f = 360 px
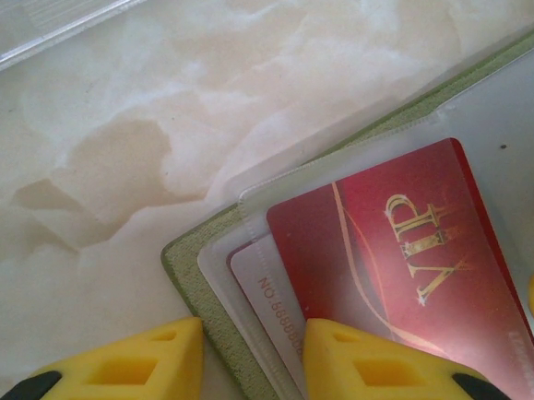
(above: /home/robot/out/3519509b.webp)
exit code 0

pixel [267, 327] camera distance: 10cm
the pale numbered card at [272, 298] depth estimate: 10cm
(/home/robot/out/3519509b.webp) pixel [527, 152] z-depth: 12cm
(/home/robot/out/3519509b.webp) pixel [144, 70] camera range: 9cm
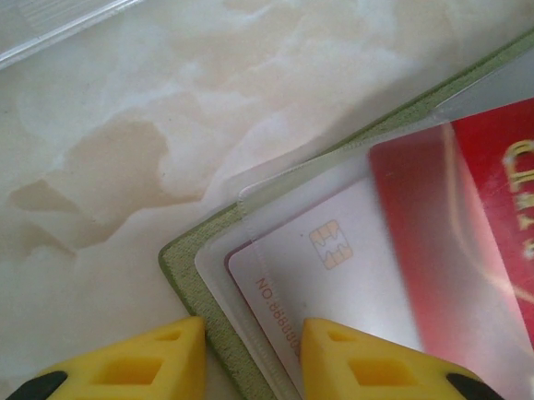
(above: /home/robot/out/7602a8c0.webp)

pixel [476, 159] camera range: 10cm
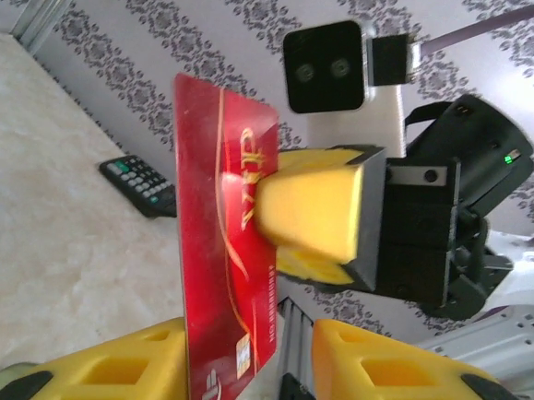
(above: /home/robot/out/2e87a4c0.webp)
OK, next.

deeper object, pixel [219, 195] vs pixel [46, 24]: pixel [46, 24]
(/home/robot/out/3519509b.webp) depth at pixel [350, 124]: 11cm
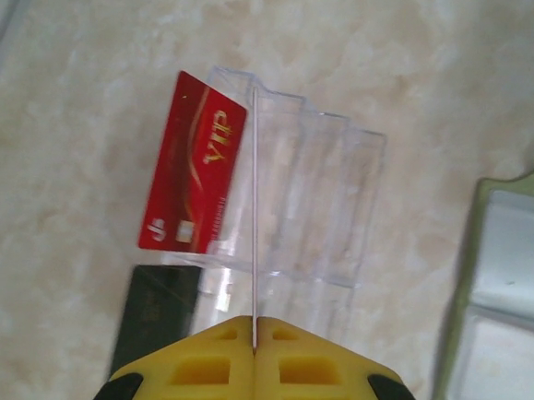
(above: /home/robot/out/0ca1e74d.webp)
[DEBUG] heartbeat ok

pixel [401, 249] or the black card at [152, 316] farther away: pixel [401, 249]
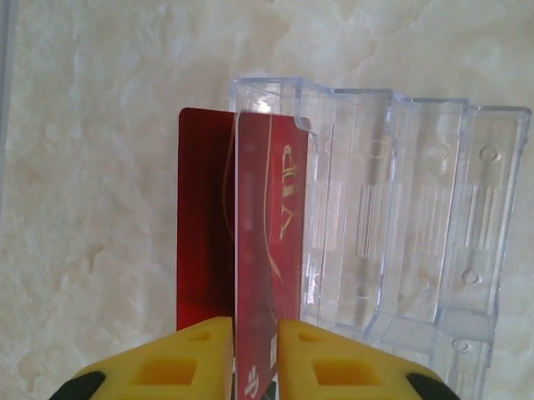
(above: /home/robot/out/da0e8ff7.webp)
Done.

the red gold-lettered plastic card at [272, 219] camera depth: 12cm
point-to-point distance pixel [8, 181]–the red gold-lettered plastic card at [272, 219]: 30cm
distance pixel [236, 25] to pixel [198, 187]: 15cm
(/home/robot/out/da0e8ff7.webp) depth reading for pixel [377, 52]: 19cm
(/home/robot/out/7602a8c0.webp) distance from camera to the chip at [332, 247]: 10cm
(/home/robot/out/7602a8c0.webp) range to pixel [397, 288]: 10cm
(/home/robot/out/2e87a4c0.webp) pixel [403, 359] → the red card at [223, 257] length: 5cm
